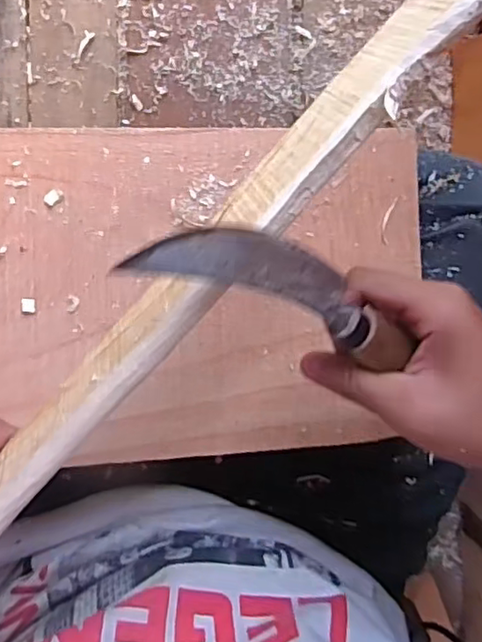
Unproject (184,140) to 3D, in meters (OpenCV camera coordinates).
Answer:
(-0.036, -0.116, 0.371)

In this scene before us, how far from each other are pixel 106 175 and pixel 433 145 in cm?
37.8

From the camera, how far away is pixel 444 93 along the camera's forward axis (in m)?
0.595

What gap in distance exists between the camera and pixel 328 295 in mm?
272

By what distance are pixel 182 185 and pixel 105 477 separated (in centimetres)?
21.9

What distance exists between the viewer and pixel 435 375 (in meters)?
0.293

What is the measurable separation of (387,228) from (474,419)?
15.3 centimetres

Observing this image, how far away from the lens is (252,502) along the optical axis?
47.8cm

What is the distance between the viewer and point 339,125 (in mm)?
231

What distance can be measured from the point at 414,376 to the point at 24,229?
0.231 meters

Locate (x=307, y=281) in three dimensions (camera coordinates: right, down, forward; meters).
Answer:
(0.027, -0.019, 0.263)

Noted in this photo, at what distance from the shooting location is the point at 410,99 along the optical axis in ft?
1.951

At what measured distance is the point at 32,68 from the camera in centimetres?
53.8

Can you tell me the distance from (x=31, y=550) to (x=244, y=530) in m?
0.143

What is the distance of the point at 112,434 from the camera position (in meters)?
0.384

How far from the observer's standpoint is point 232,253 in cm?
23.6

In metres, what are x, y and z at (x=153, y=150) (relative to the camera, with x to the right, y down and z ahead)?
(-0.055, -0.108, 0.367)

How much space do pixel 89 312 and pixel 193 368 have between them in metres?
0.073
